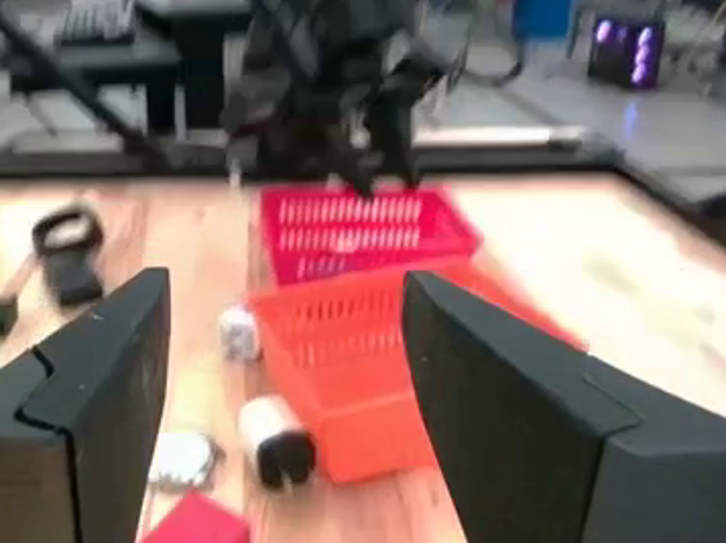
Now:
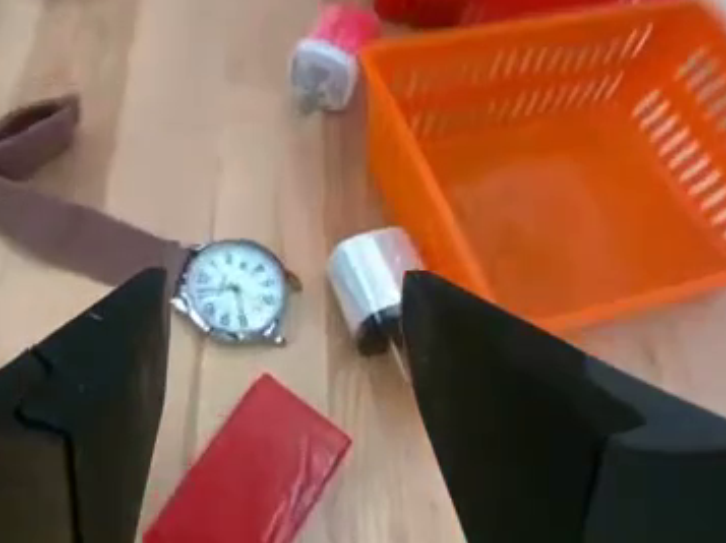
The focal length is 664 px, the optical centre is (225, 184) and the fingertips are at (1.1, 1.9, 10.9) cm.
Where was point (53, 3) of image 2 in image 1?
[69, 315]
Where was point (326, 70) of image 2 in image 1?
[240, 331]
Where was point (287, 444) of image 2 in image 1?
[205, 526]
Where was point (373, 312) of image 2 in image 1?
[265, 440]
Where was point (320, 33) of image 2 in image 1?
[234, 308]
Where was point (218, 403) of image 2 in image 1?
[161, 515]
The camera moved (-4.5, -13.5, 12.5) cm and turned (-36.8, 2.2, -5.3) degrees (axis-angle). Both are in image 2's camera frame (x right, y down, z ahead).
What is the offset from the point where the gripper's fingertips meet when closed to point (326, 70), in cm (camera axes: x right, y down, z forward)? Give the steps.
Same point in image 1: (240, 331)
Lens distortion: small
Without the rotation = (240, 331) rotated by (36.8, -2.2, 5.3) degrees = (221, -116)
Parallax in y = -116 - 70 = -186 px
Pixels from centre = -116 - 184 = -300 px
Depth = (focal length × move down - pixels from centre × move ahead) / parallax = (664 × (-13.5) - (-300) × 12.5) / (-186) = (-8964 - (-3750)) / (-186) = -5214 / (-186) = 28.0 cm
Right of the camera = (x - centre x) × depth / focal length = (326 - 225) × 28.0 / 664 = 4.3 cm
Down from the camera = (y - centre y) × depth / focal length = (70 - 184) × 28.0 / 664 = -4.8 cm
From the fingertips = (right, down, depth) - fingertips = (4.3, -4.8, 28.0) - (1.1, 1.9, 10.9) = (3.2, -6.7, 17.1) cm
If I closed now, would that point be between the fingertips? no
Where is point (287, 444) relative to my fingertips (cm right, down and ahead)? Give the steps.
Same point in image 1: (205, 526)
Lens distortion: small
Without the rotation = (205, 526) rotated by (36.8, -2.2, 5.3) degrees = (172, 69)
Parallax in y = 69 - 444 = -375 px
Pixels from centre = 69 - 184 = -115 px
Depth = (focal length × move down - pixels from centre × move ahead) / parallax = (664 × (-13.5) - (-115) × 12.5) / (-375) = (-8964 - (-1437.5)) / (-375) = -7526.5 / (-375) = 20.1 cm
Right of the camera = (x - centre x) × depth / focal length = (287 - 225) × 20.1 / 664 = 1.9 cm
Down from the camera = (y - centre y) × depth / focal length = (444 - 184) × 20.1 / 664 = 7.9 cm
From the fingertips = (right, down, depth) - fingertips = (1.9, 7.9, 20.1) - (1.1, 1.9, 10.9) = (0.8, 6.0, 9.2) cm
If I closed now, would that point be between the fingertips? no
